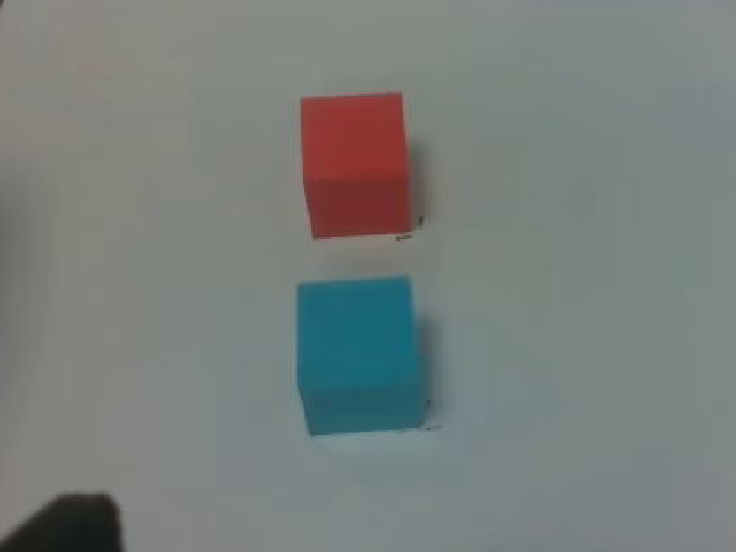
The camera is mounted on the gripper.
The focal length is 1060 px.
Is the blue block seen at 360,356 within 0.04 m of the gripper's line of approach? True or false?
false

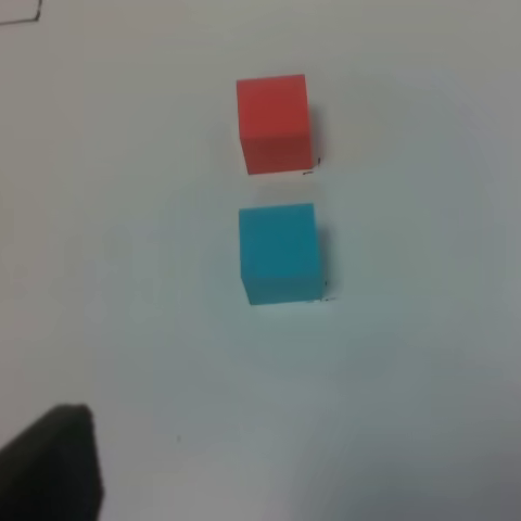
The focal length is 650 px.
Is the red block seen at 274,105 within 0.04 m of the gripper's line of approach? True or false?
true

